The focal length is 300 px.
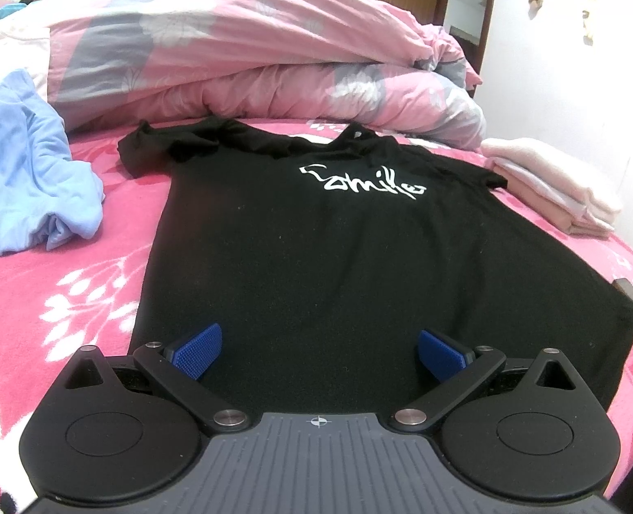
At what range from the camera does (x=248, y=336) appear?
0.453 ft

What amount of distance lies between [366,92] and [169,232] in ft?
1.866

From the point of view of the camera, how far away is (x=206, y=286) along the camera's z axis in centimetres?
16.1

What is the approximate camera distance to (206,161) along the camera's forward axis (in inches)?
13.04

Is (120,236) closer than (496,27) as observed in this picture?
Yes

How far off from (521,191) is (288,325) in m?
0.562

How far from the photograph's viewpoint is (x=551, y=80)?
107.5 centimetres

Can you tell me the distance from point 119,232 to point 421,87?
0.733m

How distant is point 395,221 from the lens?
27.1cm

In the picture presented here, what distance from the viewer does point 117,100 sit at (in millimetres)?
382

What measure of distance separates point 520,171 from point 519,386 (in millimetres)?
571

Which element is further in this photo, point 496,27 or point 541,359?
point 496,27

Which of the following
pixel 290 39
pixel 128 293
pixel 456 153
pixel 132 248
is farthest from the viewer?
pixel 456 153

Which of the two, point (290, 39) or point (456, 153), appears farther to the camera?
point (456, 153)

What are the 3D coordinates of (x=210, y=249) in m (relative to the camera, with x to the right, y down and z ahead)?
(-0.068, -0.005, 0.190)

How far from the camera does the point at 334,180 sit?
0.337 meters

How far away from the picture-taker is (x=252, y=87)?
20.56 inches

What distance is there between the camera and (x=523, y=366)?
0.079 meters

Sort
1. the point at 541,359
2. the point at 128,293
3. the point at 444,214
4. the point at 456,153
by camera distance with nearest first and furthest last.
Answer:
the point at 541,359 < the point at 128,293 < the point at 444,214 < the point at 456,153

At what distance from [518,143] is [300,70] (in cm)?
46.5

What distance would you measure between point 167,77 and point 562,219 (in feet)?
2.352

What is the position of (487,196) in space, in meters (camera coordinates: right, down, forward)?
(0.255, -0.091, 0.402)

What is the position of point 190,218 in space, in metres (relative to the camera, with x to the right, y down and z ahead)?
(-0.096, -0.030, 0.219)
